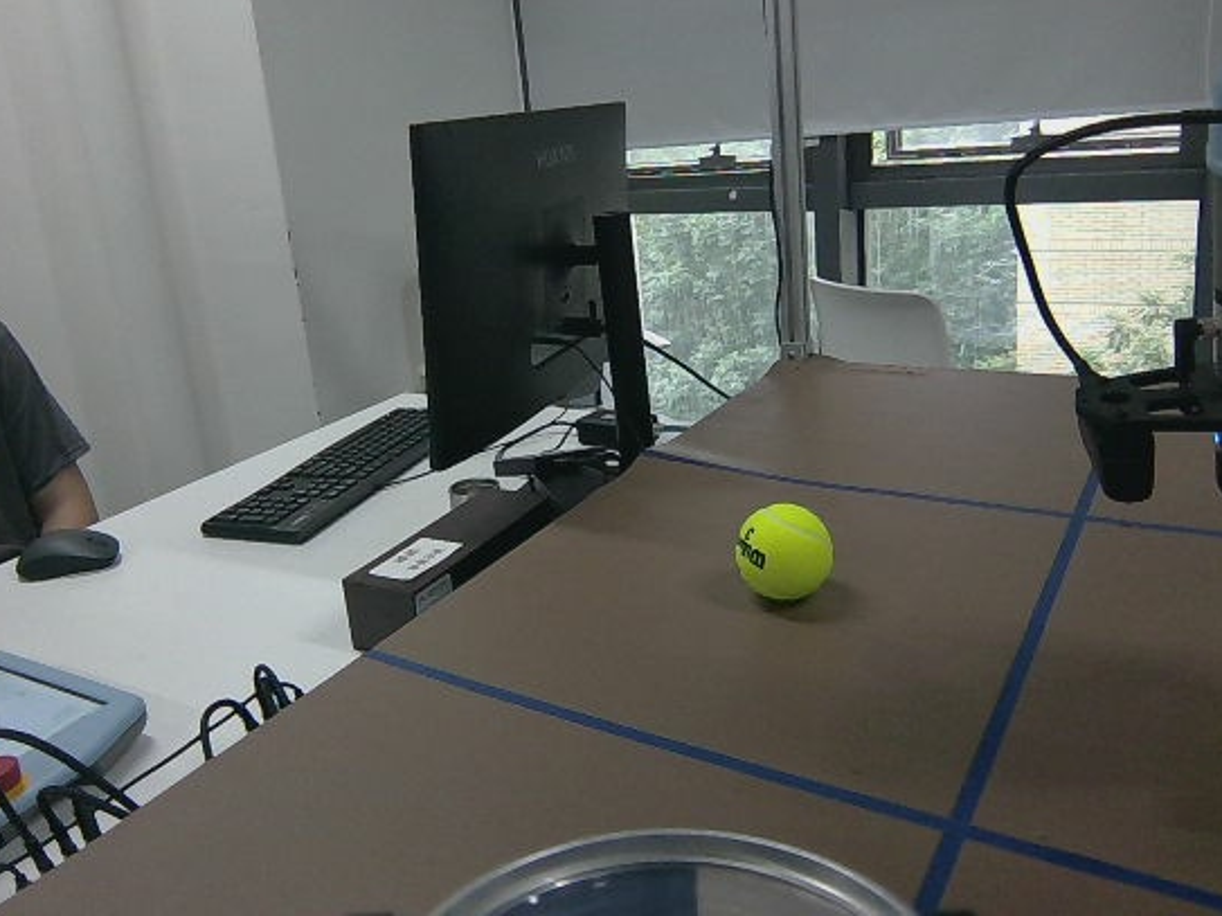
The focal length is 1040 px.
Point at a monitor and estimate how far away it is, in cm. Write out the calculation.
Location: (520, 194)
Edges: (519, 114), (539, 410)
Size in the image = √((539 - 519)² + (410 - 114)²) = 297 px
Physical size ≈ 31.5 cm
Distance = focal length × physical size / size in the image = 1040 × 31.5 / 297 = 110.3 cm
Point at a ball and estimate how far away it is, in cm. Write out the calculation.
Location: (786, 543)
Edges: (737, 552), (833, 552)
Size in the image = 833 - 737 = 96 px
Physical size ≈ 6.7 cm
Distance = focal length × physical size / size in the image = 1040 × 6.7 / 96 = 72.6 cm
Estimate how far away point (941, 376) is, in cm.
122.4
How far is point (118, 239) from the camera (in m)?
2.363
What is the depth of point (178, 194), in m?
2.373
